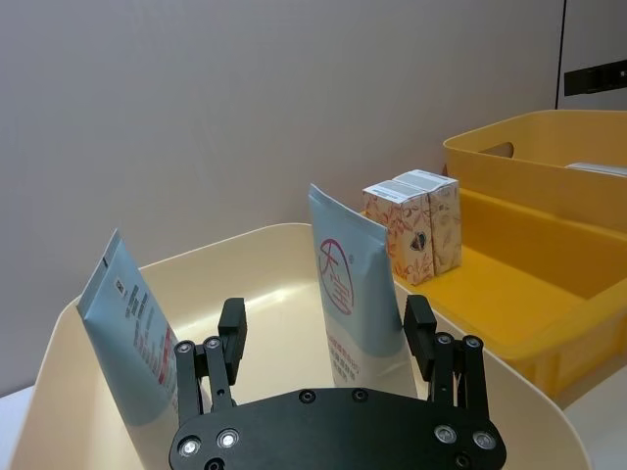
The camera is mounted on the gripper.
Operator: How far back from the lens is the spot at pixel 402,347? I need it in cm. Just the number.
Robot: 17.7
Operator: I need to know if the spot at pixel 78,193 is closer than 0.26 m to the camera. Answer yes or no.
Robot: No.
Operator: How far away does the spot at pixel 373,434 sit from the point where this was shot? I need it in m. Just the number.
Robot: 0.110
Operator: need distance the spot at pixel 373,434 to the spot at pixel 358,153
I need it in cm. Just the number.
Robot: 36.7
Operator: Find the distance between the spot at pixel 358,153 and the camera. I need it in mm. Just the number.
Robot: 442
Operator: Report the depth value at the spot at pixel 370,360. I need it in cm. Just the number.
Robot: 17.8
